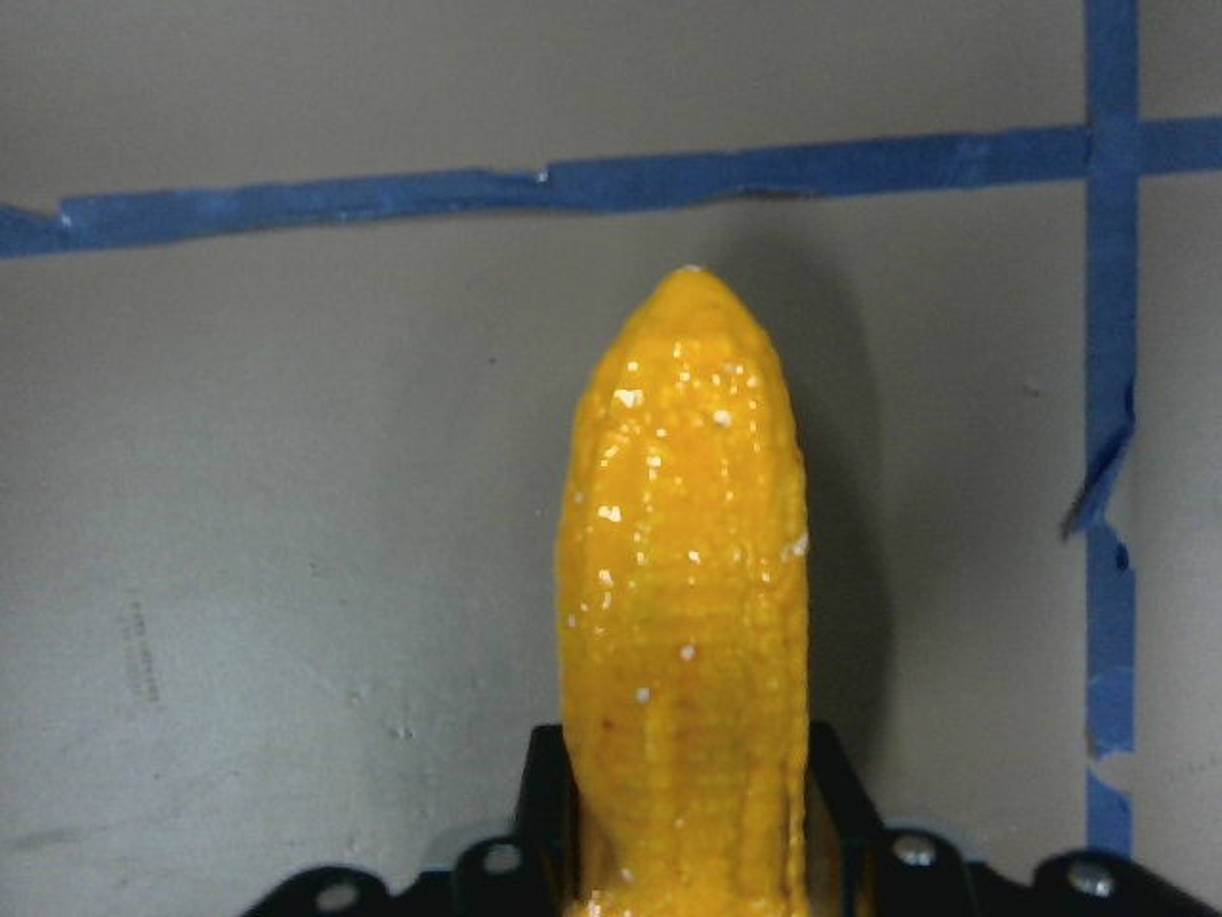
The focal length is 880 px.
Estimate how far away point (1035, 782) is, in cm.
17.9
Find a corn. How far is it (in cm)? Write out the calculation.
Position in the image: (680, 545)
Edge pixels: (558, 593), (806, 593)
Size in the image = 806 - 558 = 248 px
Real size ~ 3.9 cm
Distance = focal length * real size / size in the image = 880 * 3.9 / 248 = 13.8 cm
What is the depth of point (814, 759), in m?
0.141
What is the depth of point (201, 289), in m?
0.161
